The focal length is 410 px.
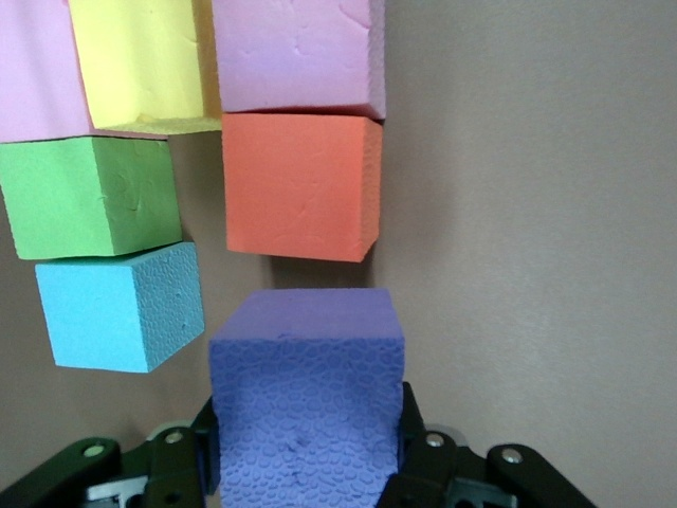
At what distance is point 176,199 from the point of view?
0.25m

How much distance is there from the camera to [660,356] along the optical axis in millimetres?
208

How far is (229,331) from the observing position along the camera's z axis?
0.13 metres

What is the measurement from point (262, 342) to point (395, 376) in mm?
41

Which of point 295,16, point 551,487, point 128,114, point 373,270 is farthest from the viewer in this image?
point 373,270

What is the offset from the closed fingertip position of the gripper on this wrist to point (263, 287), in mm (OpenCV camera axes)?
(-37, -45, 85)

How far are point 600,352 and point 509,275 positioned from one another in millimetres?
63

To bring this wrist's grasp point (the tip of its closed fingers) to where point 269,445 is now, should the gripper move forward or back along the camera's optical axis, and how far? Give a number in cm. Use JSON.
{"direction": "back", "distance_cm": 3.8}

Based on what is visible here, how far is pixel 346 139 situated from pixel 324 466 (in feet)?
0.39

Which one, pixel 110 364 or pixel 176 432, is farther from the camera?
pixel 110 364

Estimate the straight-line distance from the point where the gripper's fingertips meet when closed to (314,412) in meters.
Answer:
0.04

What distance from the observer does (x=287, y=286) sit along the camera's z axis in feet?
0.81

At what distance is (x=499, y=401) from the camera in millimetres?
232

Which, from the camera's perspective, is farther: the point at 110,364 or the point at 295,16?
the point at 110,364

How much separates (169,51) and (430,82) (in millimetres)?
121

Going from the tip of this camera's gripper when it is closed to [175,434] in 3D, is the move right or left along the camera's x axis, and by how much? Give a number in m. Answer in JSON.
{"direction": "left", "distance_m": 0.037}

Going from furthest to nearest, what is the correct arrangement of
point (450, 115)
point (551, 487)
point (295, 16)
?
point (450, 115) → point (295, 16) → point (551, 487)

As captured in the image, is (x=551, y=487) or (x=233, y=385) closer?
(x=551, y=487)

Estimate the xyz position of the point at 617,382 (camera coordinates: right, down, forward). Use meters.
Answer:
(0.146, 0.066, 0.215)

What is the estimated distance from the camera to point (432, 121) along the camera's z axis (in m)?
0.21

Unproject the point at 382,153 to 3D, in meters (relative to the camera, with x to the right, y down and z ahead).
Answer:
(0.021, -0.055, 0.217)

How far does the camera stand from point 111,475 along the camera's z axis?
0.10 meters

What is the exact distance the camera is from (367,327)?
129 millimetres

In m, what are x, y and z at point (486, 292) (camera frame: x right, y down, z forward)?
(0.078, 0.018, 0.220)

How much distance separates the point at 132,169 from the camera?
21.3cm

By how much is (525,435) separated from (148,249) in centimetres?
24.1

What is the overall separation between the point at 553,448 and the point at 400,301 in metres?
0.12
